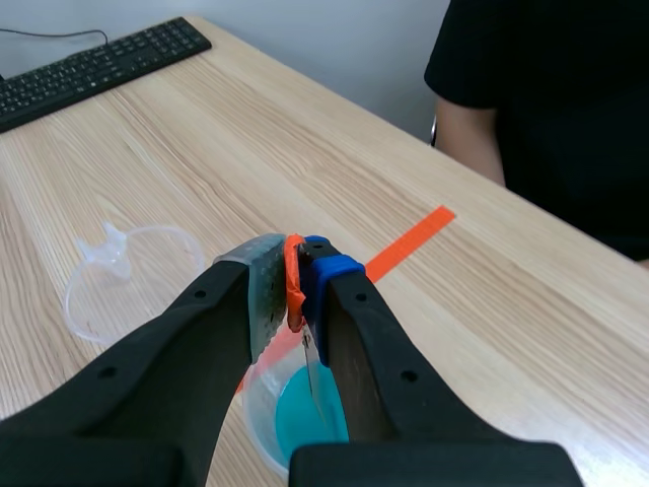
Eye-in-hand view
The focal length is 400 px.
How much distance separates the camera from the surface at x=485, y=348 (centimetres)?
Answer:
30.5 centimetres
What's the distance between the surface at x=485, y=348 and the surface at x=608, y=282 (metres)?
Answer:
0.128 metres
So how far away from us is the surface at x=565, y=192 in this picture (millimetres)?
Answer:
499 millimetres
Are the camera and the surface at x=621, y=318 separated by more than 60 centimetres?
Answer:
no
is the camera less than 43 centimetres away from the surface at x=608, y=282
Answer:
yes
